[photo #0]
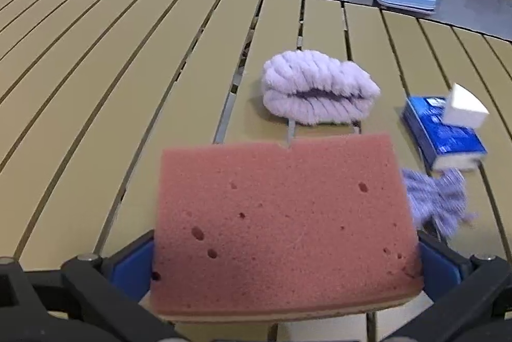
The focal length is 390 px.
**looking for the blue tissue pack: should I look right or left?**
right

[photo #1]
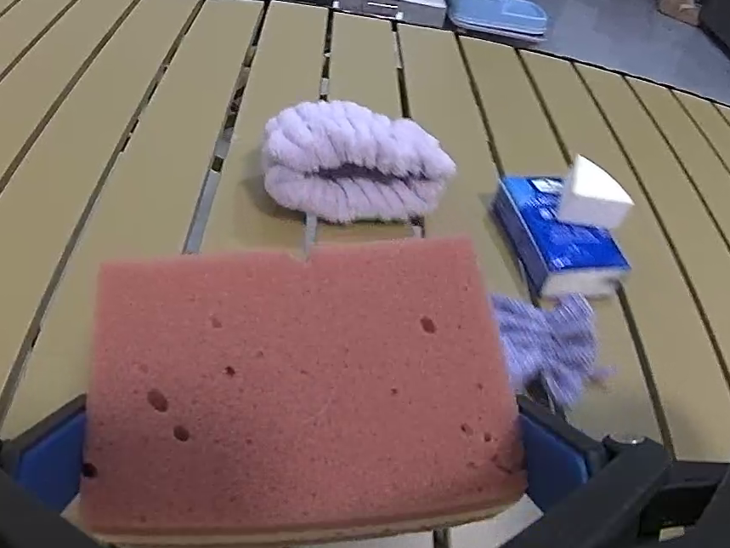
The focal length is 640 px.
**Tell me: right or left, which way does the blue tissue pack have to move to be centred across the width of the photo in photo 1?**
left

